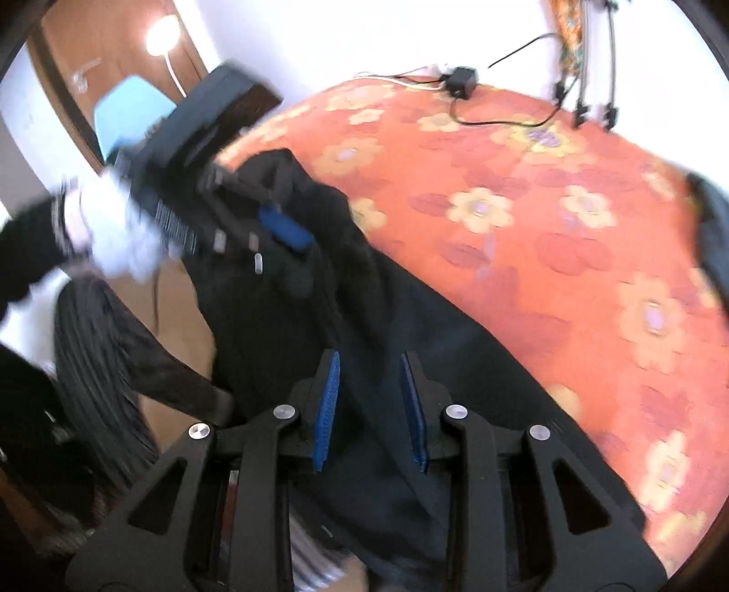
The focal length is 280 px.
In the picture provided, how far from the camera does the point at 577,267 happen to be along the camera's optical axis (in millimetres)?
198

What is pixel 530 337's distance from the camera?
0.591ft

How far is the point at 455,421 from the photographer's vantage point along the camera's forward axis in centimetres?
7.2

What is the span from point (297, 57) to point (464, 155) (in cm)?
94.0

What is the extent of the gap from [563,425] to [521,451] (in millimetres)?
112

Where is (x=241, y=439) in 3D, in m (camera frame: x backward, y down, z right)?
(-0.069, 0.046, -0.037)

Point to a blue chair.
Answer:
[127,109]

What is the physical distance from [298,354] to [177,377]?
13.19 inches

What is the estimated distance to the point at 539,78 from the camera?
34.8 centimetres

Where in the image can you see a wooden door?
[63, 82]

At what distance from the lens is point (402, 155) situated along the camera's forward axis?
0.336 metres

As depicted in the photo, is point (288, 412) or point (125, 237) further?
point (125, 237)

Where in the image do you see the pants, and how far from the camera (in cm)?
(364, 318), 20.5 cm

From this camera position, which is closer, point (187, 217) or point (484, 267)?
point (187, 217)

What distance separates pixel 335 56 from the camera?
67.6 centimetres

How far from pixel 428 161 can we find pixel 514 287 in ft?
0.642

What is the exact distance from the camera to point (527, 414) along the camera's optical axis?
0.464 feet

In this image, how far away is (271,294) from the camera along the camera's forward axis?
0.779ft

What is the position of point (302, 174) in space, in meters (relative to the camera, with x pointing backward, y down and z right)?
(-0.334, -0.144, -0.081)

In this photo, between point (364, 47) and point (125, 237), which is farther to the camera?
point (364, 47)
